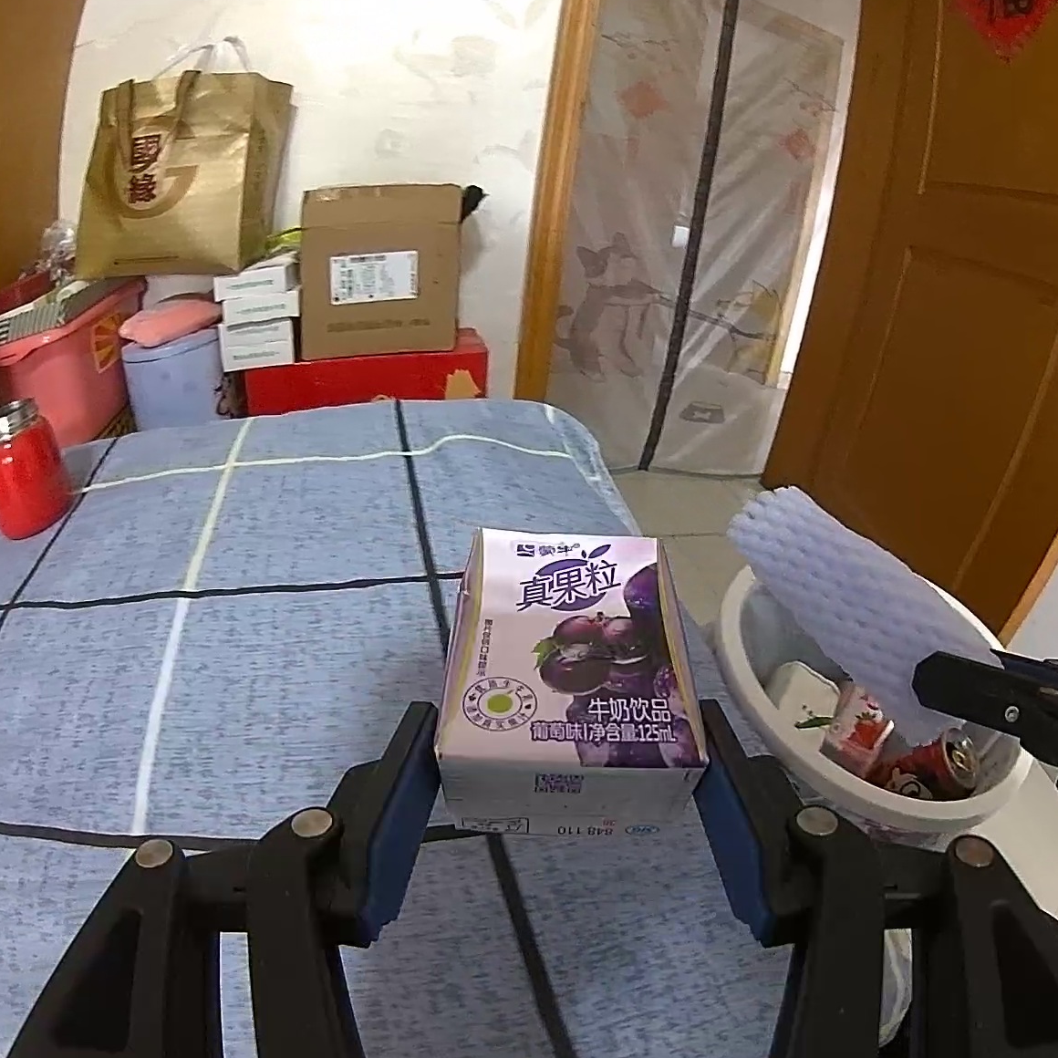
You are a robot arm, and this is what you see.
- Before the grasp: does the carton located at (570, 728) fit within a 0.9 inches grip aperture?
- No.
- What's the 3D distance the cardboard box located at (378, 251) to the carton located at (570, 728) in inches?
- 32.0 inches.
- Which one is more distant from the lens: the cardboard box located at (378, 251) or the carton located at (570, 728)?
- The cardboard box.
